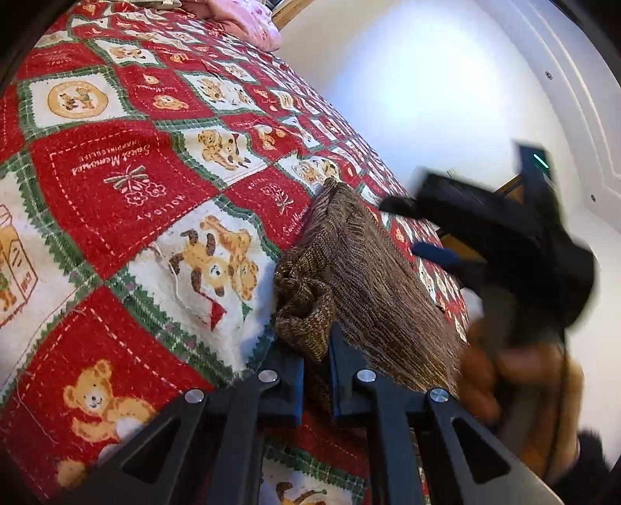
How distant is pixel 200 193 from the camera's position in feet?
0.414

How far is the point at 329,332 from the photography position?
0.347 feet

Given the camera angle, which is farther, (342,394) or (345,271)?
(345,271)

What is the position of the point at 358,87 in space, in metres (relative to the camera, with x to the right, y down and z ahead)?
(0.402, -1.604, 1.665)

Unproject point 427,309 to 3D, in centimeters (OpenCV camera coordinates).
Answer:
(15.0, 5.4, 28.5)

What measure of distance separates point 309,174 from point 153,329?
0.792 ft

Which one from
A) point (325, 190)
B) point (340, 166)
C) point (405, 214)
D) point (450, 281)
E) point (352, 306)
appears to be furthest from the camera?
point (450, 281)

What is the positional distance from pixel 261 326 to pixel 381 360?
0.303 ft

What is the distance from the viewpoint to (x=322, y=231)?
0.163 metres

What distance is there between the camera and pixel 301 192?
225 mm

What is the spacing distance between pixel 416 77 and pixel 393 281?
7.490 ft

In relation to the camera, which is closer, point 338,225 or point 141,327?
point 141,327

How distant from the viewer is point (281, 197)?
0.194m

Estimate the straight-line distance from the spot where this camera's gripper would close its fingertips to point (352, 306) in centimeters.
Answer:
3.4

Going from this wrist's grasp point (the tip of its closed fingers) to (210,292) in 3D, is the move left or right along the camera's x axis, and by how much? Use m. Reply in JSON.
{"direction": "left", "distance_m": 0.043}

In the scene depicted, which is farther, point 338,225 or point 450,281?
point 450,281

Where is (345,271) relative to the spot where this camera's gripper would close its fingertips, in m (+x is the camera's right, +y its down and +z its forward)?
(0.022, -0.032, 0.031)

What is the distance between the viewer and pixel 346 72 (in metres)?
1.588

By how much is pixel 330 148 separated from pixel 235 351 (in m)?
0.454

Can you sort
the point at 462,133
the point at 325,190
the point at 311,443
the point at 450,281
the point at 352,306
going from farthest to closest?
the point at 462,133
the point at 450,281
the point at 325,190
the point at 352,306
the point at 311,443

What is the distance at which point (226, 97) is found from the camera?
23.0 cm

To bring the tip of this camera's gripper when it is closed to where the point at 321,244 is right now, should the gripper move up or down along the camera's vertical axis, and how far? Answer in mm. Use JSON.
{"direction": "up", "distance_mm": 50}

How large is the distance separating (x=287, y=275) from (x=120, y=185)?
0.336 feet

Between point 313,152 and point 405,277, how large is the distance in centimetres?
23.9

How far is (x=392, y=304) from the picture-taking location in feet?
0.653

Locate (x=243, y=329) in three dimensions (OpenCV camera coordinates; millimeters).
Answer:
(-30, 27, 99)

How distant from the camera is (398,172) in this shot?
6.781 feet
